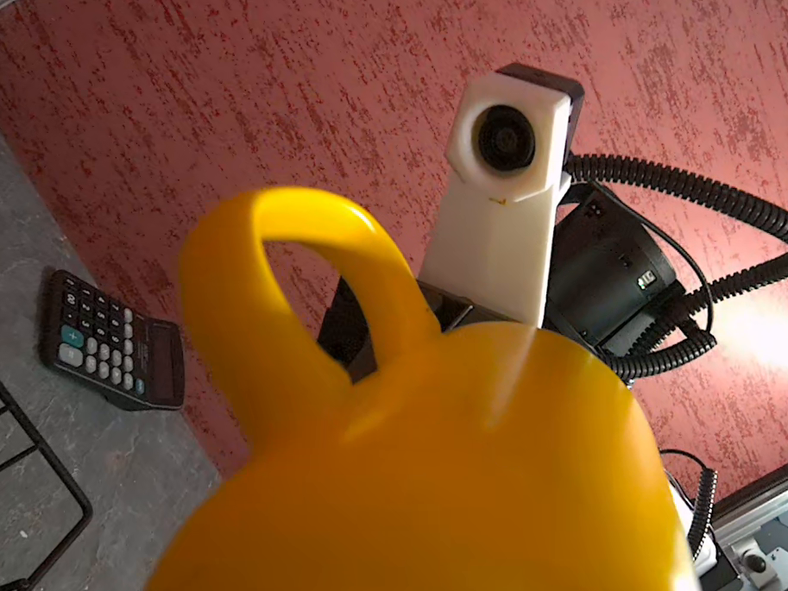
depth reading for the black calculator:
600 millimetres
the black calculator max extent:
153 millimetres
